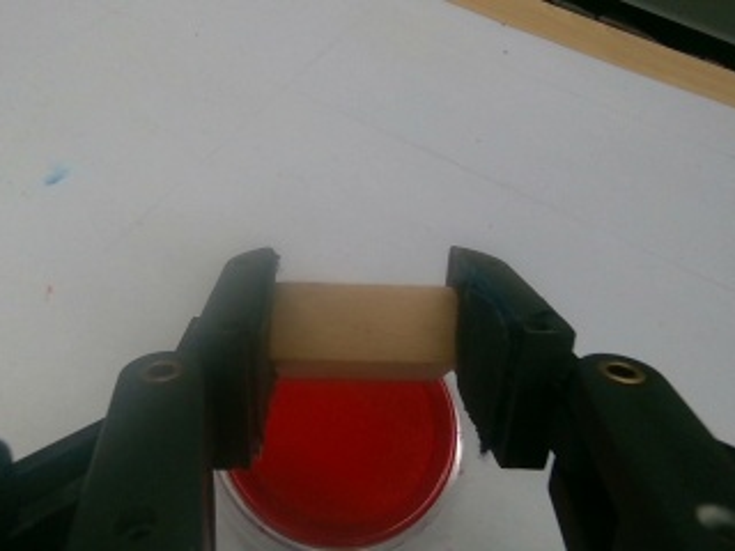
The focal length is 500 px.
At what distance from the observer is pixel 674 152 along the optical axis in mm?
294

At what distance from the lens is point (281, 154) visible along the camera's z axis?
0.783ft

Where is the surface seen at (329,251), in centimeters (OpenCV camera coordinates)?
(-1.7, -1.0, 21.2)

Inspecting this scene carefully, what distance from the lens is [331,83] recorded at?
0.28 metres

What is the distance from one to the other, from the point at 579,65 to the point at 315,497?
12.20 inches

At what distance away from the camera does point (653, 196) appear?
270 millimetres

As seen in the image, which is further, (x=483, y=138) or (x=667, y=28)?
(x=667, y=28)

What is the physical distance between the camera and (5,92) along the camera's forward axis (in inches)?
9.08

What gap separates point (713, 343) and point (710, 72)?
10.56 inches

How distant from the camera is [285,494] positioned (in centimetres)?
14.0

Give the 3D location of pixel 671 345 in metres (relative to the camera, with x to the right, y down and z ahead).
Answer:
(0.125, 0.029, 0.218)

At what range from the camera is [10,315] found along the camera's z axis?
0.555 feet

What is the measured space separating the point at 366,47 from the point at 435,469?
248 millimetres

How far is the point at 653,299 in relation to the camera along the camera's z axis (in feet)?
0.76

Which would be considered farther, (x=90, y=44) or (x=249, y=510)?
(x=90, y=44)

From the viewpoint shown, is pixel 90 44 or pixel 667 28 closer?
pixel 90 44

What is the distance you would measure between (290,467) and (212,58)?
0.23m
